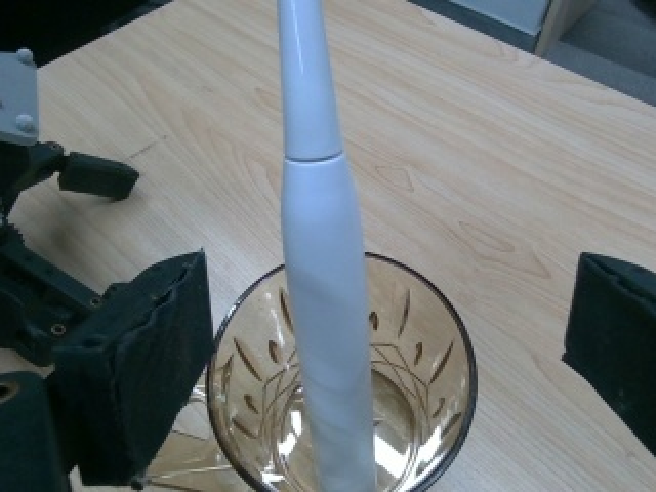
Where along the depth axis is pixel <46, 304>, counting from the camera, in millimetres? Approx. 200mm.
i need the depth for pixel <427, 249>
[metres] Approx. 0.266m.
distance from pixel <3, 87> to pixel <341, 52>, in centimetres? Approx. 26.2cm.
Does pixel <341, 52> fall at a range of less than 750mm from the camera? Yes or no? Yes.
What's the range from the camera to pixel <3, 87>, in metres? Approx. 0.177m.
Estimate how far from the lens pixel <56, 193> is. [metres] Approx. 0.307m.
